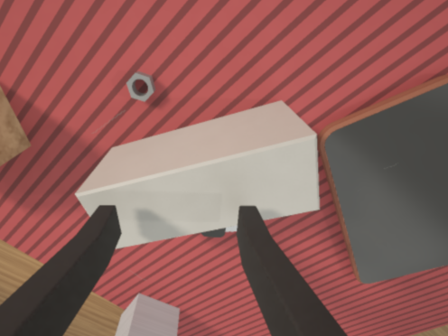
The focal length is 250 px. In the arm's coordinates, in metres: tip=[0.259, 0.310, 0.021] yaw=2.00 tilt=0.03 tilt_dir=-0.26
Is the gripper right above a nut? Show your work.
Nut: at (133, 88)
Spot straight below the gripper: (179, 207)
Offset right in the image ≈ -0.028 m
Offset up in the image ≈ 0.042 m
Image right, in the arm's axes = (cos(yaw), sin(yaw)) = (cos(2.00), sin(2.00)) = (-0.416, 0.909)
Image up, in the arm's axes = (-sin(yaw), cos(yaw)) = (-0.909, -0.416)
Move = offset right · image right + offset up · image up = -0.028 · (-0.416, 0.909) + 0.042 · (-0.909, -0.416) = (-0.027, -0.043) m
New position = tip + move = (0.259, 0.310) + (-0.027, -0.043) = (0.232, 0.267) m
Distance to move = √((-0.027)² + (-0.043)²) = 0.051 m
Lined up (within 0.02 m)? 0.051 ≥ 0.02, so no
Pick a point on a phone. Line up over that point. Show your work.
Phone: at (400, 179)
Spot straight below the gripper: (179, 207)
Offset right in the image ≈ 0.132 m
Offset up in the image ≈ -0.011 m (as if seen from straight overhead; perspective puts the point's pixel above the landing spot)
Image right, in the arm's axes = (cos(yaw), sin(yaw)) = (cos(2.00), sin(2.00)) = (-0.416, 0.909)
Image up, in the arm's axes = (-sin(yaw), cos(yaw)) = (-0.909, -0.416)
Move = offset right · image right + offset up · image up = 0.132 · (-0.416, 0.909) + (-0.011) · (-0.909, -0.416) = (-0.045, 0.125) m
New position = tip + move = (0.259, 0.310) + (-0.045, 0.125) = (0.214, 0.435) m
Distance to move = √((-0.045)² + 0.125²) = 0.133 m
Lined up to begin with (within 0.02 m)? 0.133 ≥ 0.02, so no
